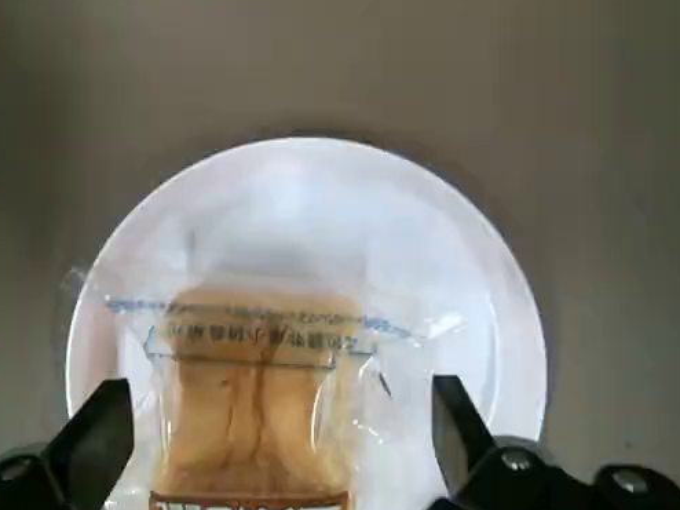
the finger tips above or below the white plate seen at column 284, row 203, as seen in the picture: below
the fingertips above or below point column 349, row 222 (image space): below
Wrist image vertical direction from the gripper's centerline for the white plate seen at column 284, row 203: up
